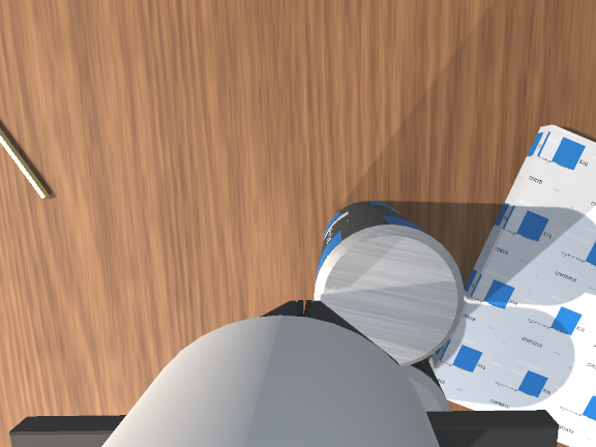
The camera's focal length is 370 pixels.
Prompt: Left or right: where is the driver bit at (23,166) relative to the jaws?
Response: Left

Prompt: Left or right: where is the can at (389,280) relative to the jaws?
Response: Right

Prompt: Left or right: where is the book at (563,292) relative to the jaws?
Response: Right

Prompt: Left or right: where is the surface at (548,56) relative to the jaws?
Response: Right

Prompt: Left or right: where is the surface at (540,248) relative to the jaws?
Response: Right

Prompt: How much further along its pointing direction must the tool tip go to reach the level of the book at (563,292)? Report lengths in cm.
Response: Approximately 11.0 cm

